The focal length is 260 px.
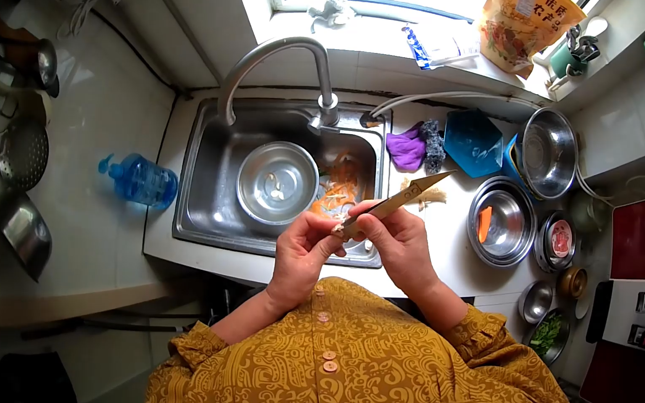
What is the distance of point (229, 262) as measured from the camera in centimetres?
65.2

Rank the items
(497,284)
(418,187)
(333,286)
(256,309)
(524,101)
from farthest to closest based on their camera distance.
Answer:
(497,284), (524,101), (333,286), (256,309), (418,187)

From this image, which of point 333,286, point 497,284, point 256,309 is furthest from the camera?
point 497,284

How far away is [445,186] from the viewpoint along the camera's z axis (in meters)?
0.627

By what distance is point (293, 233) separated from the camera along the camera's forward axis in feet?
1.008

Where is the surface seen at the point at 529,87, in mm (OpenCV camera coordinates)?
(565, -307, 485)

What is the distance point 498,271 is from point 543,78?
601mm

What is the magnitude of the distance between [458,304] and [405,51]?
537 millimetres

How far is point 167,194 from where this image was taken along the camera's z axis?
0.663m

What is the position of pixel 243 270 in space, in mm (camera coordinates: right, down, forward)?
(-214, 189, 661)

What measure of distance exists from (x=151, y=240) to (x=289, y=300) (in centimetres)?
62.3

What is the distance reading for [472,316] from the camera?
0.275m

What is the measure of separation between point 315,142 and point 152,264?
0.679 meters

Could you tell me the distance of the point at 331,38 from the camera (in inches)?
20.62

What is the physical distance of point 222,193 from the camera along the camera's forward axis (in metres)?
0.843

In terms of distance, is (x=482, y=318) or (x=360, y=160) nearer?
(x=482, y=318)

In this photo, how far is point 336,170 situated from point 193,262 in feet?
1.726

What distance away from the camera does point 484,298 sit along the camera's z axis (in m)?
0.584

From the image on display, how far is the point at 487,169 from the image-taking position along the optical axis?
2.054 feet

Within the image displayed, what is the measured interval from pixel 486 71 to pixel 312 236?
0.588 meters

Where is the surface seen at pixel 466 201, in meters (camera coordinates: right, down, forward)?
(0.389, 0.003, 0.625)

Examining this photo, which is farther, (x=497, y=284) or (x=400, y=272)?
(x=497, y=284)

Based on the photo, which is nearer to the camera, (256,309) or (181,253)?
(256,309)
